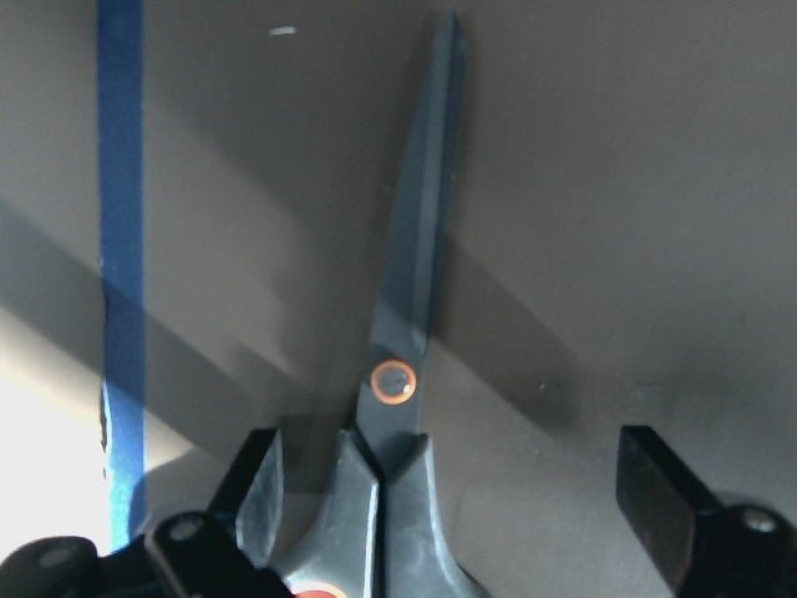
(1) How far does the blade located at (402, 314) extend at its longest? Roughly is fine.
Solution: About 0.10 metres.
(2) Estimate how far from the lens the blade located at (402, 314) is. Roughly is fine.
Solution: About 0.14 metres.
